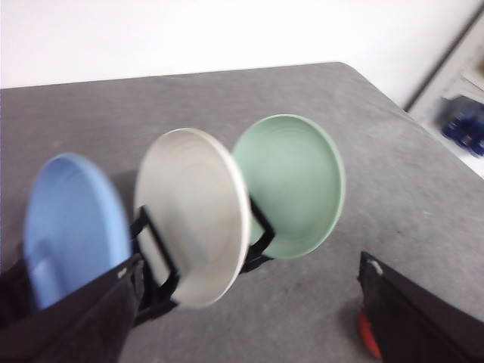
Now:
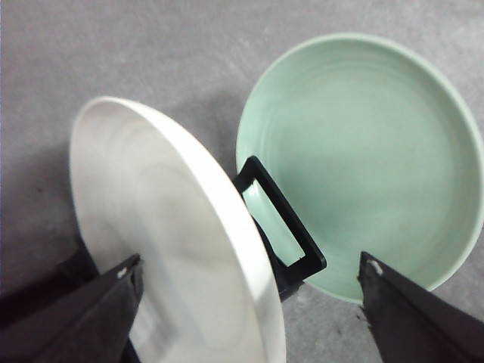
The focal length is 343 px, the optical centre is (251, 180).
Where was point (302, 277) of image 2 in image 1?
[262, 249]
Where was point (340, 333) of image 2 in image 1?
[286, 292]
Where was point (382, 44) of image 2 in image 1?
[296, 119]
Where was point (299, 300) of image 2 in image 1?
[261, 271]
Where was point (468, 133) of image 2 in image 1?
[333, 155]
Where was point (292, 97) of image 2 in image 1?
[257, 148]
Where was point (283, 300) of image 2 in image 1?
[251, 269]
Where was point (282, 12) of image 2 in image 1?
[254, 111]
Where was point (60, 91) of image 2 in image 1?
[117, 145]
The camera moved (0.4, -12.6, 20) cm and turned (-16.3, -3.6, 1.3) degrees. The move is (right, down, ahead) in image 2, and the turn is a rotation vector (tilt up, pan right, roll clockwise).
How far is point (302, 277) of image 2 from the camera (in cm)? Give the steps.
In image 1: (262, 249)
Lens distortion: small
Corrected for the turn = (262, 249) rotated by (16.3, 3.6, -1.3) degrees = (284, 150)
Disparity in y = 150 − 277 = -127 px
Pixels from centre = 150 − 180 = -30 px
Depth = (focal length × move down − pixels from centre × move ahead) ÷ disparity = (343 × (-12.6) − (-30) × 20) ÷ (-127) = (-4321.8 − (-600)) ÷ (-127) = -3721.8 ÷ (-127) = 29.3 cm
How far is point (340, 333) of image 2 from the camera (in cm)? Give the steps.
In image 1: (286, 292)
Lens distortion: small
Corrected for the turn = (286, 292) rotated by (16.3, 3.6, -1.3) degrees = (307, 190)
Disparity in y = 190 − 333 = -143 px
Pixels from centre = 190 − 180 = 10 px
Depth = (focal length × move down − pixels from centre × move ahead) ÷ disparity = (343 × (-12.6) − 10 × 20) ÷ (-143) = (-4321.8 − 200) ÷ (-143) = -4521.8 ÷ (-143) = 31.6 cm
